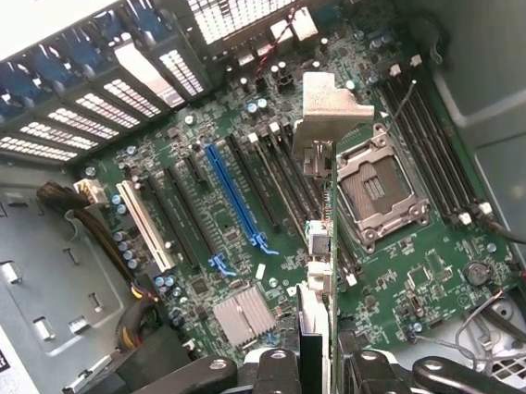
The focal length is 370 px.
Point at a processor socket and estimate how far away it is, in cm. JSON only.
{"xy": [381, 195], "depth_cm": 33.0}
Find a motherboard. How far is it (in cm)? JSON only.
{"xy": [217, 192], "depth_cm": 32.9}
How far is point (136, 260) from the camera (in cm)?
32.5
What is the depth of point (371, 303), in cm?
33.7
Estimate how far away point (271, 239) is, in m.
0.332
